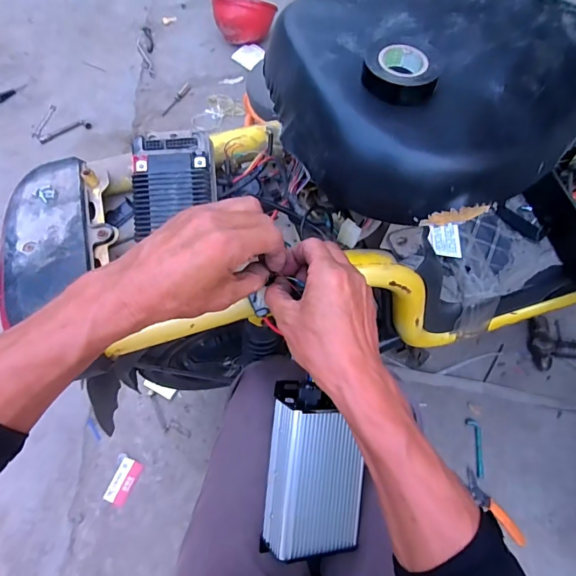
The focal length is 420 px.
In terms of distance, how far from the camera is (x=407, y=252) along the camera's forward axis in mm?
472

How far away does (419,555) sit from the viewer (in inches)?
11.47

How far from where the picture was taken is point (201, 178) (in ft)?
1.534

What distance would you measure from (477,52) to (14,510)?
108.2 cm

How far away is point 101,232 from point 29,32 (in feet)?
5.316

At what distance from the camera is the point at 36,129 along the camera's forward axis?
1347 millimetres

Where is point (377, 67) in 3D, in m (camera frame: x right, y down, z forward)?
(0.069, -0.170, 0.322)

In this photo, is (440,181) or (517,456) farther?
(517,456)

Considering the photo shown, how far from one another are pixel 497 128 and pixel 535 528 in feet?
2.599

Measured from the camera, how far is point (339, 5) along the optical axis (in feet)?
1.317

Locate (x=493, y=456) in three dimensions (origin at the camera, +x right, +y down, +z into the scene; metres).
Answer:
(0.414, 0.338, 0.840)

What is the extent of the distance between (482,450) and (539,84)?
2.409 ft

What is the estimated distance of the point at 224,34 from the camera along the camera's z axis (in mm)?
1419

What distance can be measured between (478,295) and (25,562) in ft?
3.215

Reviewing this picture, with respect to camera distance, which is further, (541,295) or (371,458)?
(541,295)

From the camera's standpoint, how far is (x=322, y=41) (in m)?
0.373

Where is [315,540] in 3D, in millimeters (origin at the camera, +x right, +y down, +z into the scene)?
(27, 255, 421)

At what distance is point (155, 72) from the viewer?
147.0cm

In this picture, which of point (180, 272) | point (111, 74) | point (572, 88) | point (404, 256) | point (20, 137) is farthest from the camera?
point (111, 74)

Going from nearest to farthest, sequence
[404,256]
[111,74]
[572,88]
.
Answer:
[572,88] → [404,256] → [111,74]

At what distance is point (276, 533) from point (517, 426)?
2.139ft

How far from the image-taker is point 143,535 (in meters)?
0.845

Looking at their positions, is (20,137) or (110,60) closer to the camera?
(20,137)
